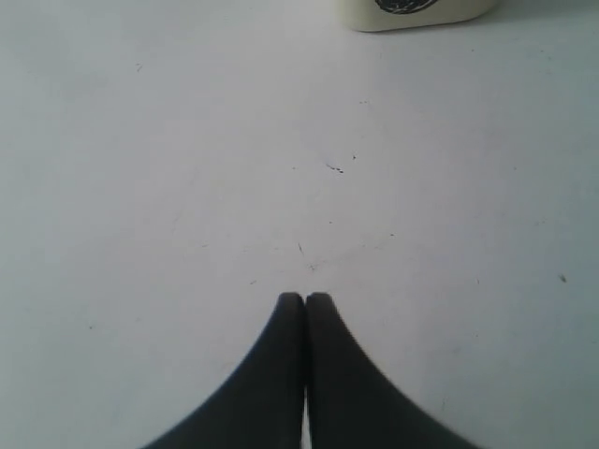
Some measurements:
What's the range from the camera to the spot at (178, 375)?
1: 11.0 cm
2: 22.7 cm
2

Let me know the depth of the spot at (123, 370).
1: 34.6 cm
2: 23.4 cm
3: 10.7 cm
4: 15.8 cm
2

distance camera the spot at (109, 292)
1: 12.9 cm
2: 26.9 cm
2

Guess how far the spot at (105, 79) is from the lens.
1: 10.0 cm
2: 44.4 cm
3: 21.1 cm
4: 93.4 cm
2

